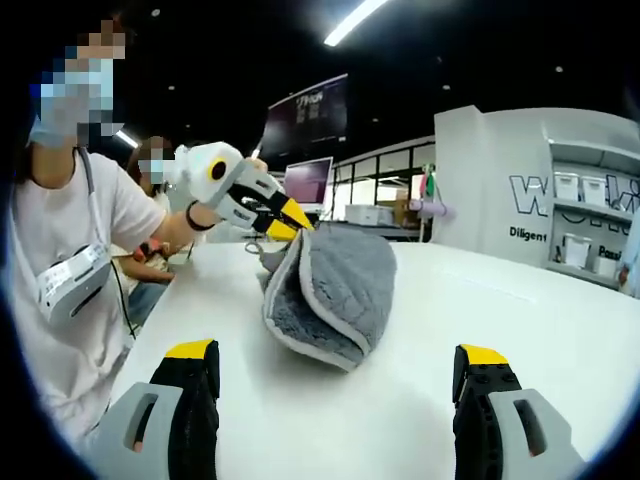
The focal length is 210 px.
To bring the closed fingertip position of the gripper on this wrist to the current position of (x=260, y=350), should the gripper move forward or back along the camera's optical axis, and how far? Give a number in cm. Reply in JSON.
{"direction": "forward", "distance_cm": 3.2}

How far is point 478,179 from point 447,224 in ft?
2.452

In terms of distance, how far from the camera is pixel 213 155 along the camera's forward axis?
0.616ft

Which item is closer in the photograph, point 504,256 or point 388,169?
point 504,256

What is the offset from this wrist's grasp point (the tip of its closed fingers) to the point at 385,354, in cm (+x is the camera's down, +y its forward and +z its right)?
(3.7, 4.0, 3.5)

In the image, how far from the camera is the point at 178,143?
3635 mm

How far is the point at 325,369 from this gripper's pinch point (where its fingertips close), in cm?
4.4

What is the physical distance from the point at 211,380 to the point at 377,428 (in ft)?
0.310

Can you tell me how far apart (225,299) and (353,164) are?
5799 mm

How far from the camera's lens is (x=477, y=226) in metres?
2.177

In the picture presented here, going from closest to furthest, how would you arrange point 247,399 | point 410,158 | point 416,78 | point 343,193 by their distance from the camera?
1. point 247,399
2. point 416,78
3. point 410,158
4. point 343,193

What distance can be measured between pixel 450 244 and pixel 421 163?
2.008m

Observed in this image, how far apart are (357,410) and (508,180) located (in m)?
2.895

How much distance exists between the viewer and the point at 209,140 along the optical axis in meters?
3.836

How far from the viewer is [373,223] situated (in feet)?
8.193

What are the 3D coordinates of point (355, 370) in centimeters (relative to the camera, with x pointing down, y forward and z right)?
(9.4, 14.5, 1.7)

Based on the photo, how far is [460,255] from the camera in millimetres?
799

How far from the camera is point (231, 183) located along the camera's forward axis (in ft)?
0.763

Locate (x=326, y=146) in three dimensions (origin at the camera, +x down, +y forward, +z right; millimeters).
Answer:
(-452, 845, -30)

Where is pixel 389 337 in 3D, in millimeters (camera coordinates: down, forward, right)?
(88, 197, 57)

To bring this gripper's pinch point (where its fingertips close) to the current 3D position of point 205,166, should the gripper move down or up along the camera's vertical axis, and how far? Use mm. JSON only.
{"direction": "up", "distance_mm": 147}

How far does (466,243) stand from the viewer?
7.540 feet

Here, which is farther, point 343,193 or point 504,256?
point 343,193

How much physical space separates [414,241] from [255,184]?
278.8 cm

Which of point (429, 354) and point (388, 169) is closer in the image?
point (429, 354)

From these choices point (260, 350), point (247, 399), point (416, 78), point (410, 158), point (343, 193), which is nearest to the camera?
point (247, 399)

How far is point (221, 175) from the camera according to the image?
21.0 cm
